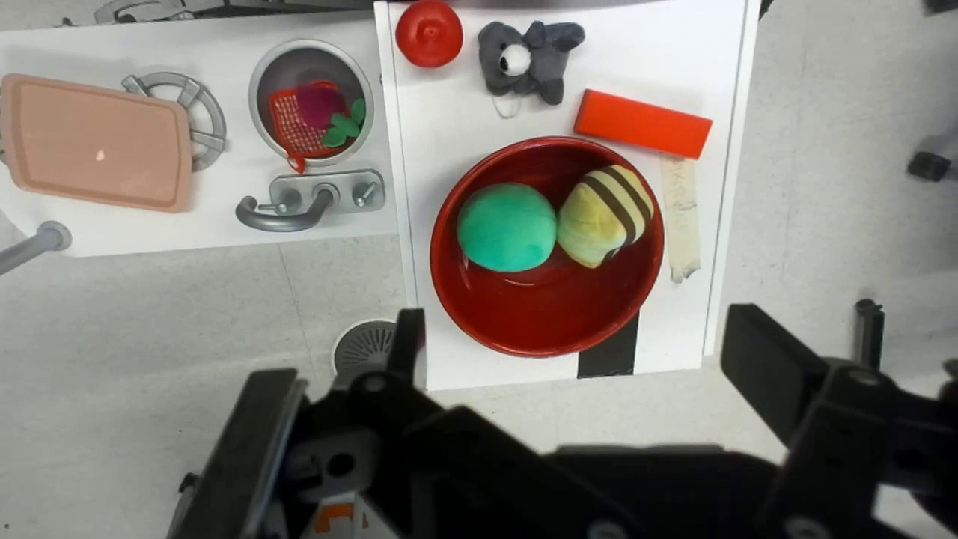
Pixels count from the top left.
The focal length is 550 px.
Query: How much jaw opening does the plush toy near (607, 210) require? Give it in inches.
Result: 2.7
